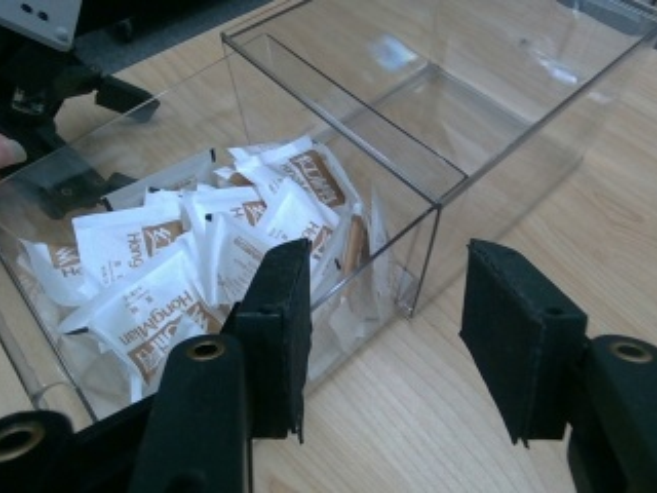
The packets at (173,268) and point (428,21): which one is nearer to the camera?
the packets at (173,268)
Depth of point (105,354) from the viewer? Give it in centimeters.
about 19 cm
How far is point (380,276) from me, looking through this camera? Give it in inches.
about 9 in
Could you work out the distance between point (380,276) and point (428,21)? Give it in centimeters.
about 26 cm
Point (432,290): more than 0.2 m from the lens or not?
yes
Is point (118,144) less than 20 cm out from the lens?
no
